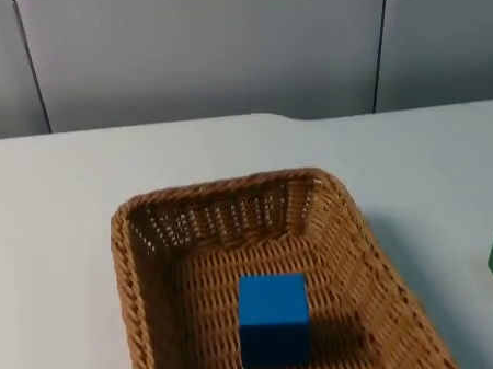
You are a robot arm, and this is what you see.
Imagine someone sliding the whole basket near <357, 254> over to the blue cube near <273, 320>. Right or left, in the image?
Left.

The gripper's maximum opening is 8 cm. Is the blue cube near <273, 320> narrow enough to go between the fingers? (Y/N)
Y.

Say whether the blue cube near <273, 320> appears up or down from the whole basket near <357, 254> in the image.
Down.

